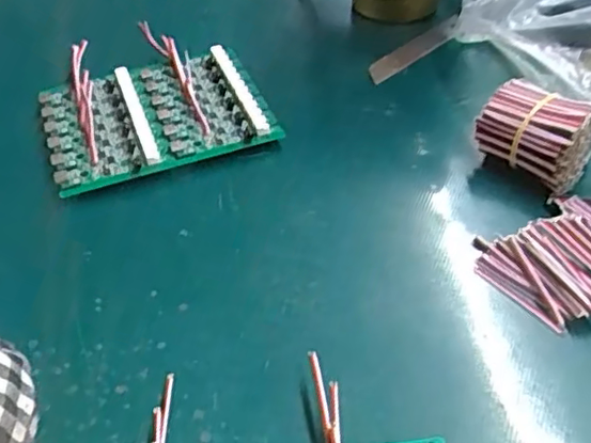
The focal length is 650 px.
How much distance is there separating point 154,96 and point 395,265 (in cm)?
18.9

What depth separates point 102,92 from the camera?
1.338ft

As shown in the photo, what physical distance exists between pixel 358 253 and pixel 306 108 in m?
0.13

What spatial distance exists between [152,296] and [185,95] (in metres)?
0.14

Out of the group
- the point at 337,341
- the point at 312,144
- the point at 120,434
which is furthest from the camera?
the point at 312,144

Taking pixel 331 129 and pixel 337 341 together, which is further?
pixel 331 129

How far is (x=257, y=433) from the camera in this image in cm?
25.1

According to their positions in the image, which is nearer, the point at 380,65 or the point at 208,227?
the point at 208,227

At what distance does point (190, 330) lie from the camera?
29.0 cm

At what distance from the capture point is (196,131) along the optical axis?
0.37 metres

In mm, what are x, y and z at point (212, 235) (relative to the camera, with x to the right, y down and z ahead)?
(-42, 7, 330)

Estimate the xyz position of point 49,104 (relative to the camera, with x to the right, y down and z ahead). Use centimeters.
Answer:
(-15.0, -7.2, 39.7)

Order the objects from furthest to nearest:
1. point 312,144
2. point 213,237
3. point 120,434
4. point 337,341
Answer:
1. point 312,144
2. point 213,237
3. point 337,341
4. point 120,434

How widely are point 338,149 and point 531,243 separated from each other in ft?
0.40

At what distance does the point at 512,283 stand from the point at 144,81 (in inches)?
9.96

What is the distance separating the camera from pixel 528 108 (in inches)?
12.73

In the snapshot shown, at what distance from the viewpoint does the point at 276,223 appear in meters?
0.33

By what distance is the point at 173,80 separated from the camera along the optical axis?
407 mm

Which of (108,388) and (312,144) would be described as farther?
(312,144)

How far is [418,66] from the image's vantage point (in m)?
0.42

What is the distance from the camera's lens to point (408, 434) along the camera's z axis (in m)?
0.25

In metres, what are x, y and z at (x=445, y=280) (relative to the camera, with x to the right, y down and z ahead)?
(0.068, 0.027, 0.296)

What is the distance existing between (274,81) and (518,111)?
6.36 inches
